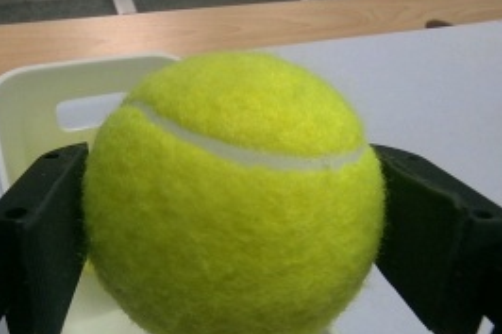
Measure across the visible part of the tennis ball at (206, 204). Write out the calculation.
True size ~ 6.7 cm
Endpoints: (83, 204), (382, 204)
Size in pixels = 382 - 83 = 299 px
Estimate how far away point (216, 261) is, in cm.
7.8
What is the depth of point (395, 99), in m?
0.371
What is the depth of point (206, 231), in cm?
7.7
